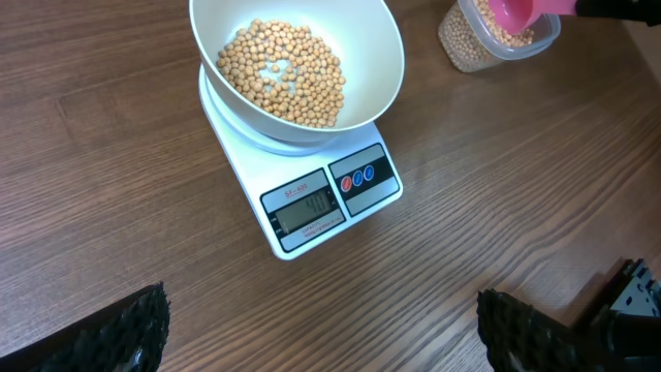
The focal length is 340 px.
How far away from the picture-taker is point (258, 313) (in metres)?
0.280

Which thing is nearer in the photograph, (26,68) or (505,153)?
(26,68)

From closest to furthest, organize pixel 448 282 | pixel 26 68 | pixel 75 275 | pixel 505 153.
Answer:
pixel 75 275 < pixel 26 68 < pixel 448 282 < pixel 505 153

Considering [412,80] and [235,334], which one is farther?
[412,80]

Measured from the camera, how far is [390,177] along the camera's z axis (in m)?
0.345

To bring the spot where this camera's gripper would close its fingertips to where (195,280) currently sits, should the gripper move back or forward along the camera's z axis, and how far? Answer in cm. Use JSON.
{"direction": "forward", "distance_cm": 17.3}

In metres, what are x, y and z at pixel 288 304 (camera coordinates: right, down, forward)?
(-0.037, 0.102, 0.291)

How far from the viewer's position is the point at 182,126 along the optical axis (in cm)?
29.6

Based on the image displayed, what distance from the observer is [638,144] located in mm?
583

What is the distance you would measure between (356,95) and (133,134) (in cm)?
19.6

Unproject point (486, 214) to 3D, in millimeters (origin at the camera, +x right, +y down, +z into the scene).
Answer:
(189, 33, 405)

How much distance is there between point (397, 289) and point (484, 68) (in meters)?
0.311

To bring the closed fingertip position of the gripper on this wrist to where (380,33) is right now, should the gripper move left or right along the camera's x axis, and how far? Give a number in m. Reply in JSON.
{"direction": "right", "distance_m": 0.044}

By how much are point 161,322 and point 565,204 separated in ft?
1.739

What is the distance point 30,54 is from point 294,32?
0.707 feet

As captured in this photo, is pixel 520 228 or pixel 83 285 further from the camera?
pixel 520 228

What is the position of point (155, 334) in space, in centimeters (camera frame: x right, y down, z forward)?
(-4.7, 3.9, 8.9)

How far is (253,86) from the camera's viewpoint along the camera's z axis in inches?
10.77

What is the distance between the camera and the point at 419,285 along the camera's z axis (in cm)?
34.5

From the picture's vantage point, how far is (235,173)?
287mm

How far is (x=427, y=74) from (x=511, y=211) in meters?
0.204

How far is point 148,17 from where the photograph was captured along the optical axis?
30.9cm

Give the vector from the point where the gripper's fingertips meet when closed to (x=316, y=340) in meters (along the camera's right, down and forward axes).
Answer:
(-0.012, 0.101, 0.197)

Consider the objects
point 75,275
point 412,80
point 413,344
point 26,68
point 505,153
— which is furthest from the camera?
point 505,153

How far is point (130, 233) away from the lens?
0.260m

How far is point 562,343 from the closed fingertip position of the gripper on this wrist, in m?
0.055

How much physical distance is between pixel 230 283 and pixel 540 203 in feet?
1.334
